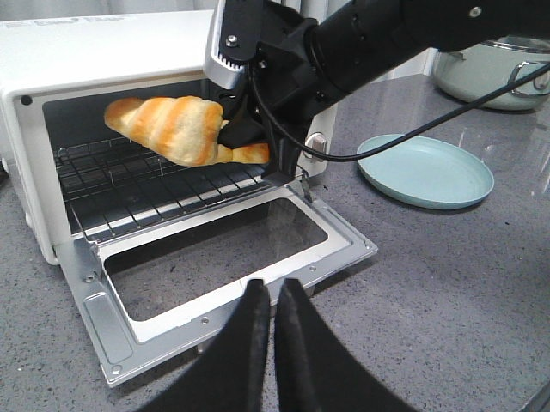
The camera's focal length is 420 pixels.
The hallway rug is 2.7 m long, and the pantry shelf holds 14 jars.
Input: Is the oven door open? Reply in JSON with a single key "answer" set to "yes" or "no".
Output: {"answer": "yes"}
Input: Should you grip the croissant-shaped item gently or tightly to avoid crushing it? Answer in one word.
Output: Gently
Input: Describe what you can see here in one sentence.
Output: A black gripper holds a golden croissant-shaped item at the opening of a small white oven on a grey speckled worktop, with a pale blue-green plate and a silver pot nearby.
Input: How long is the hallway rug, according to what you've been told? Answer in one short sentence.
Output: The hallway rug is 2.7 m long.
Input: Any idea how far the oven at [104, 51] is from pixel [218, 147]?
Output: 134 mm
